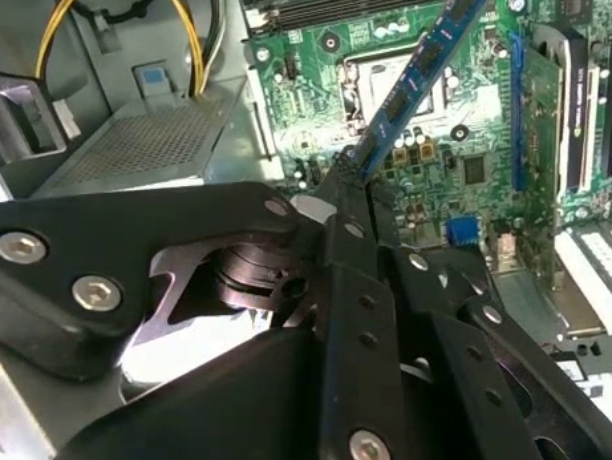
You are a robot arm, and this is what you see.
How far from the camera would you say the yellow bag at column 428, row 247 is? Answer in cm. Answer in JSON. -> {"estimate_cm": null}
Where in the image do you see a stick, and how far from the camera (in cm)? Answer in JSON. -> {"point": [429, 55], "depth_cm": 17.1}
